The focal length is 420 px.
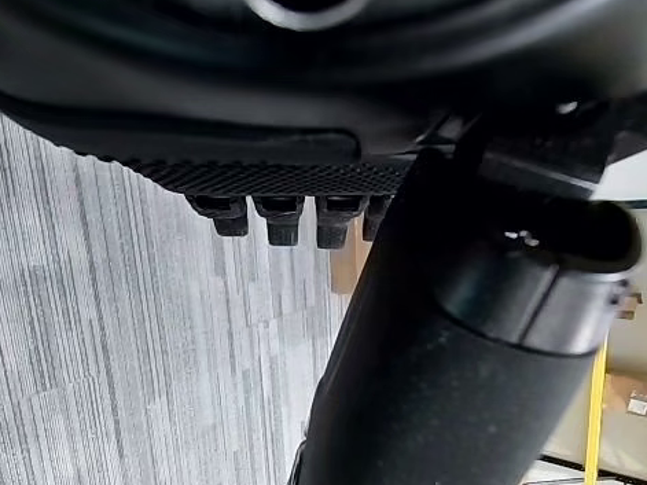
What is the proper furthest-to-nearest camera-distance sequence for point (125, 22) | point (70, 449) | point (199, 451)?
1. point (199, 451)
2. point (70, 449)
3. point (125, 22)

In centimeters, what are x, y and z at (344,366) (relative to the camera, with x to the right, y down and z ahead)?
(0.3, 2.0, 6.6)

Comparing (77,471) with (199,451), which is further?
(199,451)

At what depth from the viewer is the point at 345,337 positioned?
6.8cm

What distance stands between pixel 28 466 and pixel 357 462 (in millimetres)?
772

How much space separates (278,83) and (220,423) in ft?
3.284

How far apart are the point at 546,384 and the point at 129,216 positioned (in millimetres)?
770

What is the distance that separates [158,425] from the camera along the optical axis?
0.796m

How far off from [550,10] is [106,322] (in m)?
0.785

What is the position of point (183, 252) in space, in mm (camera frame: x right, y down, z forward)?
(-280, 21, 827)

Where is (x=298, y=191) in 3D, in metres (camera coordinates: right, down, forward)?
(-0.006, -0.012, 0.101)

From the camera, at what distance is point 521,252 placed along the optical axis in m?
0.053

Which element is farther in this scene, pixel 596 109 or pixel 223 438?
pixel 223 438

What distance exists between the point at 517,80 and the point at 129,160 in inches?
2.45

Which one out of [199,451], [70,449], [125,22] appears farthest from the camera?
[199,451]

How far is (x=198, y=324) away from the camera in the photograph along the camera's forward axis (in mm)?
866

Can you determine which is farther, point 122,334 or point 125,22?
point 122,334

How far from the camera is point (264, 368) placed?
103.5 cm

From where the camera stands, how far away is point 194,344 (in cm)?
85.8

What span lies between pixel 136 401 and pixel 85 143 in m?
0.823

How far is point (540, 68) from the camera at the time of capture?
0.051 metres

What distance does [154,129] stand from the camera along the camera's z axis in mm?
61

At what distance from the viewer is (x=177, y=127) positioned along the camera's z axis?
0.061 metres
